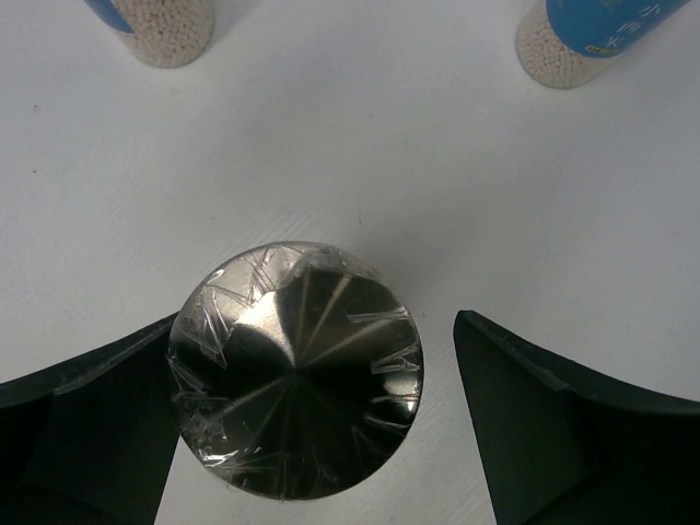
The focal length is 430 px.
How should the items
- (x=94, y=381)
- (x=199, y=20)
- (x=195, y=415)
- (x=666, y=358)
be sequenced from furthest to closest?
(x=666, y=358) > (x=199, y=20) > (x=195, y=415) > (x=94, y=381)

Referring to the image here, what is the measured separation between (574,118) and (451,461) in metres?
0.228

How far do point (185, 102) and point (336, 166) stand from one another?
101 mm

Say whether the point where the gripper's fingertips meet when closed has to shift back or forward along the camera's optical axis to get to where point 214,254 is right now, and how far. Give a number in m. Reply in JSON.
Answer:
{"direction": "forward", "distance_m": 0.110}

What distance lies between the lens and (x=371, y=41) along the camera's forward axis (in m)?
0.266

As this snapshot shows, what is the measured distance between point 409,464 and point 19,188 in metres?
0.292

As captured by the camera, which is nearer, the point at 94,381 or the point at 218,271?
the point at 94,381

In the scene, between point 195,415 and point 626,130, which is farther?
point 626,130

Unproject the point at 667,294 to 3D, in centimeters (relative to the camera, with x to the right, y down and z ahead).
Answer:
(20.4, 1.6, 26.7)

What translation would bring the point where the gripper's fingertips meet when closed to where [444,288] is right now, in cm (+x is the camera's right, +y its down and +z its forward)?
(6.6, -0.5, 11.4)

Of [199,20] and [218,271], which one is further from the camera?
[199,20]

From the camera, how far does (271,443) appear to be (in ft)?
0.355

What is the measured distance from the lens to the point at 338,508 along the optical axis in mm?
258

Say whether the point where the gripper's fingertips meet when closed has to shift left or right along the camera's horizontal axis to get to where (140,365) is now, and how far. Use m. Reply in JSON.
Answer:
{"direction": "left", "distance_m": 0.045}

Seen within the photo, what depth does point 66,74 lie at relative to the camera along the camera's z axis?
0.260m

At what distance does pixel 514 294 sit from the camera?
0.868 ft

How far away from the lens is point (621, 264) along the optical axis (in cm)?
26.7

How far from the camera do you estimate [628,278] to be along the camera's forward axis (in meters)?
0.267

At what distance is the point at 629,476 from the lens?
6.1 centimetres

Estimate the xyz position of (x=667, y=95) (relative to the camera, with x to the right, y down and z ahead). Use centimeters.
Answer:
(20.7, -11.1, 27.1)

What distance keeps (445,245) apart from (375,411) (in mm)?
171

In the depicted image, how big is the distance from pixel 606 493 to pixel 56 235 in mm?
294

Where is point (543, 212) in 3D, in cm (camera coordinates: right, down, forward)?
(12.4, -3.5, 26.6)

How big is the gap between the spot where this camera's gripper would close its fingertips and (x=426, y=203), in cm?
14.0

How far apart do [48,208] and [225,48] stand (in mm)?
146

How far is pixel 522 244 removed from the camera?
0.265 m

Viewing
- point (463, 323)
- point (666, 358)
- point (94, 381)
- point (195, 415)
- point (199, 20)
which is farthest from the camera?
point (666, 358)
